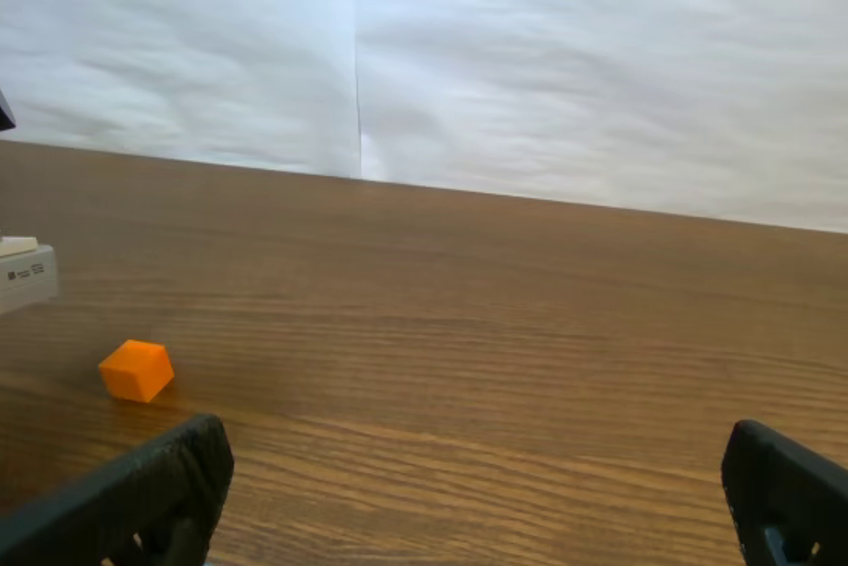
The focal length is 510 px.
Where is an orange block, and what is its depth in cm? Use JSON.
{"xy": [138, 373], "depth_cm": 30.9}
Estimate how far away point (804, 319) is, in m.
0.441
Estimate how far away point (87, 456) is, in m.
0.284
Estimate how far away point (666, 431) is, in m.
0.327
